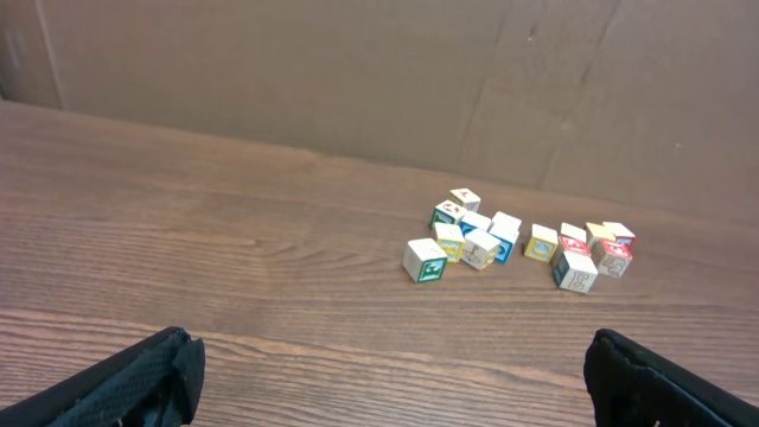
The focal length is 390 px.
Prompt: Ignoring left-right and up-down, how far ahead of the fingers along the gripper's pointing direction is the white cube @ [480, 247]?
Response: ~278 mm

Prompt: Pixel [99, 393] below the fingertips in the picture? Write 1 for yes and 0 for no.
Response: 1

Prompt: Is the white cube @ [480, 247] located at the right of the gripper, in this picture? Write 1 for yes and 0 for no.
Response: 1

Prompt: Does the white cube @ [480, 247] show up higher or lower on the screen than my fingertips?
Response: higher

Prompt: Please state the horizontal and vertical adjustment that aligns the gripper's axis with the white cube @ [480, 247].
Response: right: 105 mm; down: 137 mm

